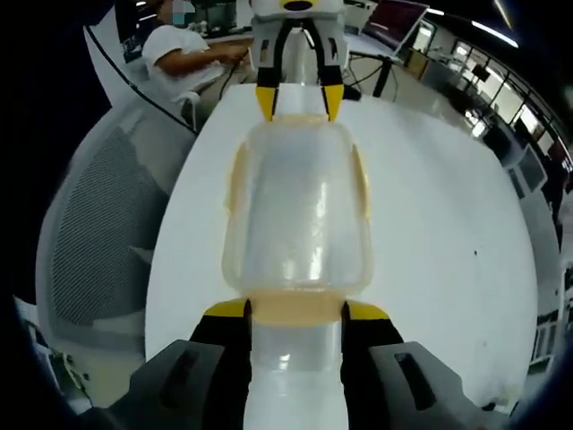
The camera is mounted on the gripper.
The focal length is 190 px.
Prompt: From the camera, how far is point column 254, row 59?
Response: Maybe 141 mm.

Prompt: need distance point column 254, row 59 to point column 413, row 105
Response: Estimated: 2951 mm.

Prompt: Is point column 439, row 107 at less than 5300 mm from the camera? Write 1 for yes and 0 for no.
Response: 1

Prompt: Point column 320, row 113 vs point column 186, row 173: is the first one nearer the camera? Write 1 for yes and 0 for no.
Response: 0

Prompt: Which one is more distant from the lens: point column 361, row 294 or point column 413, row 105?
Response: The farther one is point column 413, row 105.

